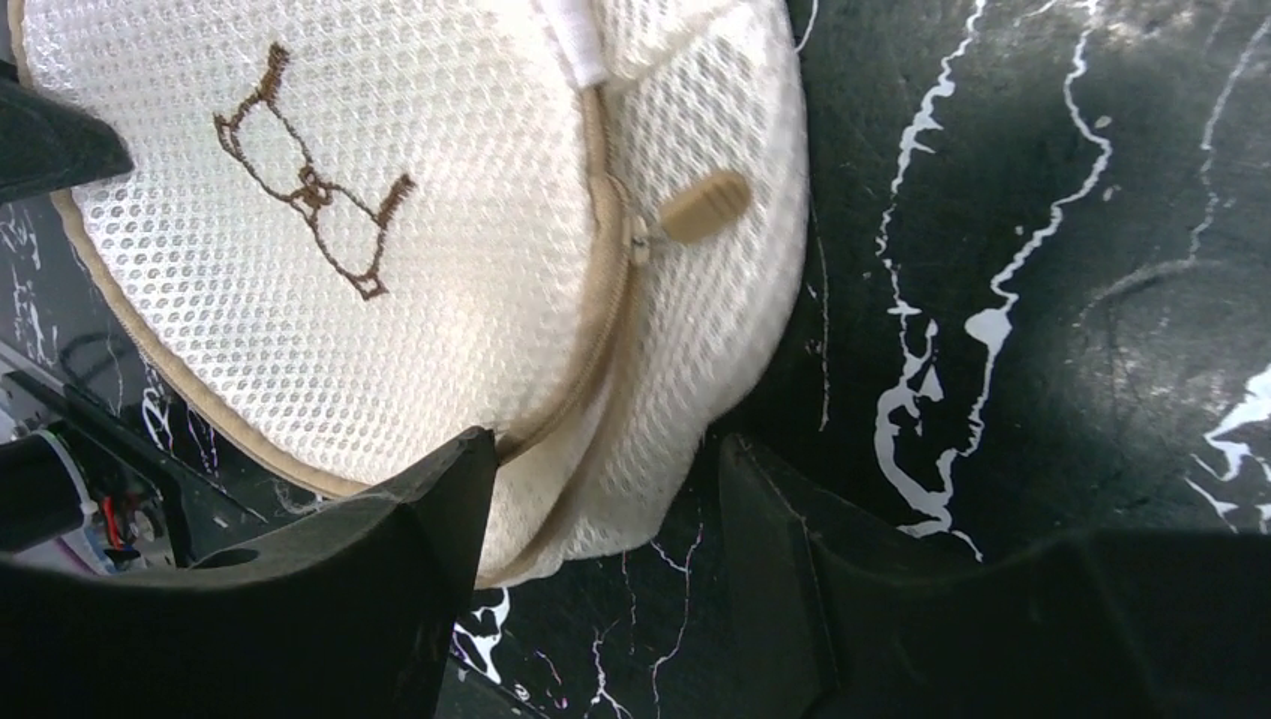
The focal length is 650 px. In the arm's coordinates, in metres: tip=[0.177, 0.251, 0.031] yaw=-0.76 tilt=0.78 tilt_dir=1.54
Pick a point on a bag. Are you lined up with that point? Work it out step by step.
Bag: at (447, 228)
Going straight down, the gripper lands at: (602, 443)
Offset right in the image ≈ -0.032 m
Offset up in the image ≈ 0.048 m
Image right, in the arm's axes = (cos(yaw), sin(yaw)) = (cos(-0.76), sin(-0.76)) = (0.725, -0.689)
Image up, in the arm's axes = (-sin(yaw), cos(yaw)) = (0.689, 0.725)
Move = offset right × image right + offset up × image up = -0.032 × (0.725, -0.689) + 0.048 × (0.689, 0.725) = (0.010, 0.057) m
Target = tip + move = (0.177, 0.251) + (0.010, 0.057) = (0.187, 0.308) m
Distance to move = √(0.010² + 0.057²) = 0.058 m
Lined up (within 0.02 m)? 0.058 ≥ 0.02, so no
